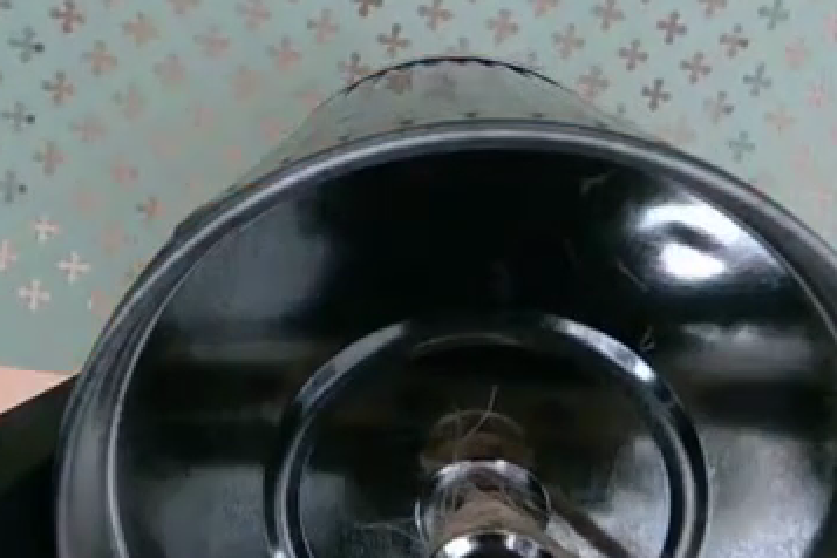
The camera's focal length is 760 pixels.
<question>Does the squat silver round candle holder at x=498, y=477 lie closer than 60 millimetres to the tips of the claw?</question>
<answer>yes</answer>
